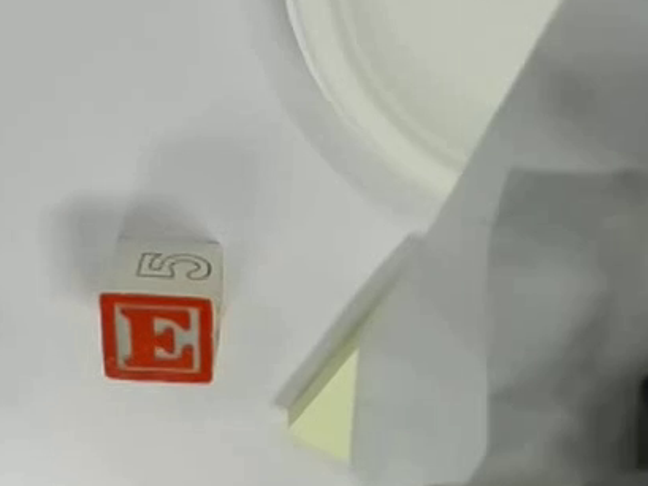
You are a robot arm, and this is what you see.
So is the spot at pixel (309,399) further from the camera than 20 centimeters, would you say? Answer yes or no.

yes

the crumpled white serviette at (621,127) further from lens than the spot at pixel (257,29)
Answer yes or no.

no

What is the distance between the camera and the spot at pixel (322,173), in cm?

33.7 centimeters

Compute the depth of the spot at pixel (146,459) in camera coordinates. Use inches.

15.4 inches

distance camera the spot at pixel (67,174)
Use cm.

33.8 centimeters

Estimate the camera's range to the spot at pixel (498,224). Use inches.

6.1 inches

